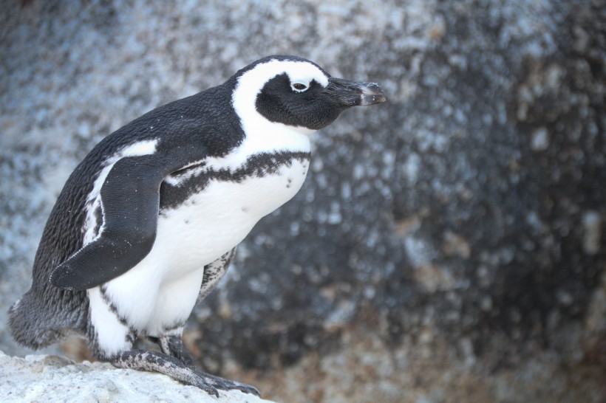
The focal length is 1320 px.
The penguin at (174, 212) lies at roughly 1093 millimetres from the camera.
